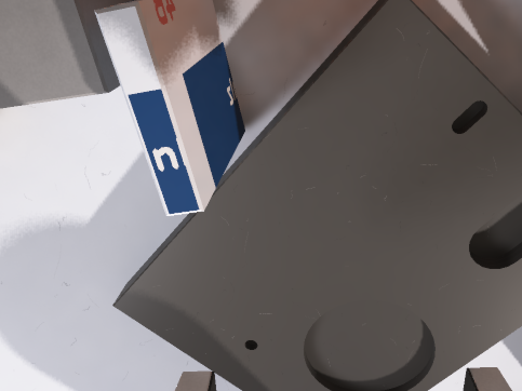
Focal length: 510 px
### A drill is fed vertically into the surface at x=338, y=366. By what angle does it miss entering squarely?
~0 degrees

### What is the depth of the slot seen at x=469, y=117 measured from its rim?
~0.5 cm

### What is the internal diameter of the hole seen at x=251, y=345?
~0.5 cm

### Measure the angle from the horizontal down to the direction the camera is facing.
~63 degrees

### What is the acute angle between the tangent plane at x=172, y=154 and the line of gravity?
~90 degrees

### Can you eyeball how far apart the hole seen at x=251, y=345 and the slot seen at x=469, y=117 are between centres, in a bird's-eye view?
~12.6 cm

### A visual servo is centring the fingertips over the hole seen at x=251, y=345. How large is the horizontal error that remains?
~5.0 cm

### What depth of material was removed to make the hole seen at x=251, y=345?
~0.3 cm

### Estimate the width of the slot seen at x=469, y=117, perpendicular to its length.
~0.6 cm

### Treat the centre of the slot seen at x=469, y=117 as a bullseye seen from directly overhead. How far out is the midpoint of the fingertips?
~7.7 cm

